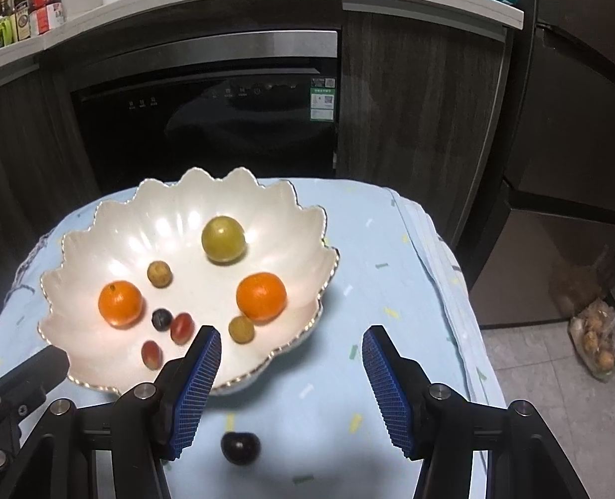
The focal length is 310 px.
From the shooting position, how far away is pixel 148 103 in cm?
50.4

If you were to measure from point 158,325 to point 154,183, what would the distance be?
0.599 feet

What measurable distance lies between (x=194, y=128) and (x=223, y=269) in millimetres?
379

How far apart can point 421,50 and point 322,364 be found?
515 millimetres

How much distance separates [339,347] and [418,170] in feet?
1.54

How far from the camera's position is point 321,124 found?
54.1cm

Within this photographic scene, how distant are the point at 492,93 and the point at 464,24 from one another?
148mm

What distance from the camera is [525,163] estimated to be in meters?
0.45

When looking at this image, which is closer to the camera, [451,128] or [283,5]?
[283,5]

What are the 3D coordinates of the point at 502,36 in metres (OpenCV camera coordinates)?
(0.367, -0.389, 0.376)

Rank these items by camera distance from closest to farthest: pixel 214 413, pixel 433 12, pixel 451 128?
1. pixel 214 413
2. pixel 433 12
3. pixel 451 128

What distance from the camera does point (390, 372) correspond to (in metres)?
0.09

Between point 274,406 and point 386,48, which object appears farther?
point 386,48

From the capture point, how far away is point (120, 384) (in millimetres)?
184

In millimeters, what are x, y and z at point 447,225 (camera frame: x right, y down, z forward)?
(339, -57, 688)

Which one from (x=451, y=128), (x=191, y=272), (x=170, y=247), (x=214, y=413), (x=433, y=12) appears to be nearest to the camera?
(x=214, y=413)

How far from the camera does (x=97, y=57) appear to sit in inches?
16.40

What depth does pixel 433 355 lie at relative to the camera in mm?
241

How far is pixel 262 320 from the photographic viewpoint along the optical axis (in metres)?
0.27

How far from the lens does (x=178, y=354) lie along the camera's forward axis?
23.6 cm

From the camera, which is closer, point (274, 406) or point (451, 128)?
point (274, 406)

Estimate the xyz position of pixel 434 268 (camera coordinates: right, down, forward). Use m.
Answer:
(0.140, 0.021, 0.317)

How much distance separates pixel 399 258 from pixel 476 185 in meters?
0.42
